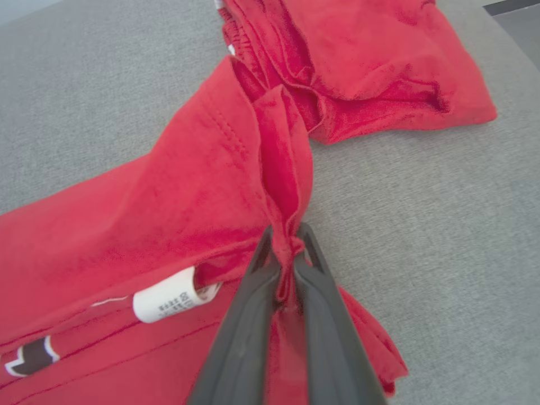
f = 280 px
nearest to cam (the surface at (51, 36)|the surface at (538, 333)) = the surface at (538, 333)
depth to the surface at (46, 85) = 23.2 centimeters
measured depth of the surface at (125, 85) = 22.1 centimeters
depth reading for the surface at (404, 198) = 16.6 centimeters
nearest to cam (the surface at (468, 281)|the surface at (230, 27)) = the surface at (468, 281)
spatial distance the surface at (404, 198) to the surface at (468, 281) = 6.0 centimeters
